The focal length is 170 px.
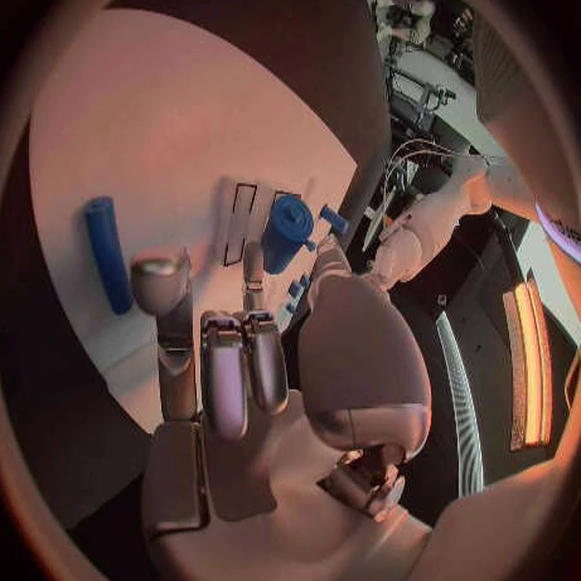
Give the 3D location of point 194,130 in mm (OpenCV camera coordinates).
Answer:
(-49, -67, 65)

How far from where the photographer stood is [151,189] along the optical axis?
6.2 cm

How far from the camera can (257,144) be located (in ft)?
0.333

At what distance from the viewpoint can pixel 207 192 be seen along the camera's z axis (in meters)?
0.091

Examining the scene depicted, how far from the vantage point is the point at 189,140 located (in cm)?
6.6

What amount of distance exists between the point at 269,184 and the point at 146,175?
0.096 m

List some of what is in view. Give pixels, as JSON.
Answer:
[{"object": "blue peg", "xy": [109, 253]}]

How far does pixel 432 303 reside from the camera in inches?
82.47

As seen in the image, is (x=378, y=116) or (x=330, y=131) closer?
(x=330, y=131)

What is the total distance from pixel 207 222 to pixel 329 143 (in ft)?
0.534

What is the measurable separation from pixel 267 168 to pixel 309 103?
2.51 inches

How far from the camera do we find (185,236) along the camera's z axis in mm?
94

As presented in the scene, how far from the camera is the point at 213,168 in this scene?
0.086 m

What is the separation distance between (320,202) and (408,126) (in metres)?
0.558

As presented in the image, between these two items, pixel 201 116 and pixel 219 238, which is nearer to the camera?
pixel 201 116

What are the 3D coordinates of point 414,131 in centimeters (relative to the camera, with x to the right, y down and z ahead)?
(44.0, -45.2, 40.7)

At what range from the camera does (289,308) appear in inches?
13.87

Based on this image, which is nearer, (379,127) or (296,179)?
(296,179)
